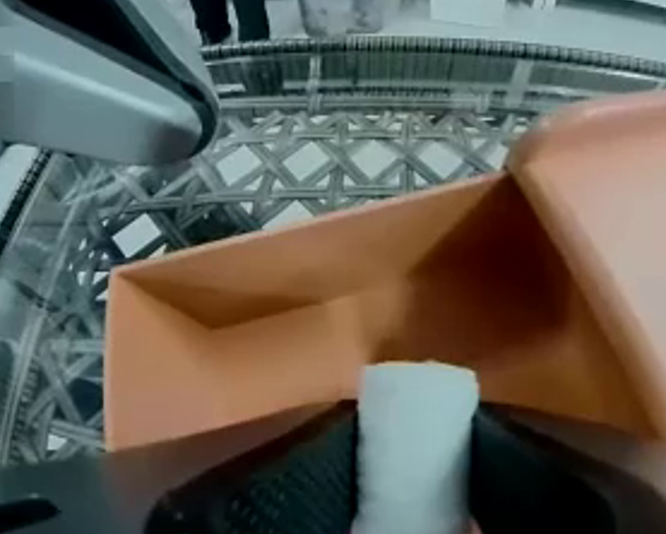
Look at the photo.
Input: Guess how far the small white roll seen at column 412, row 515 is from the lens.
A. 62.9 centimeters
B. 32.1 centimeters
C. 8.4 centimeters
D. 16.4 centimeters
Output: C
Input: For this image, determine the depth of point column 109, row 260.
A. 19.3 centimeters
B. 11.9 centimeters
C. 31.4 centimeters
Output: A
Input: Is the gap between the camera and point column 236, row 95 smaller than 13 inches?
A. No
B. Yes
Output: B
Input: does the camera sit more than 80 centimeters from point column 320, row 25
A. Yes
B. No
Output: A
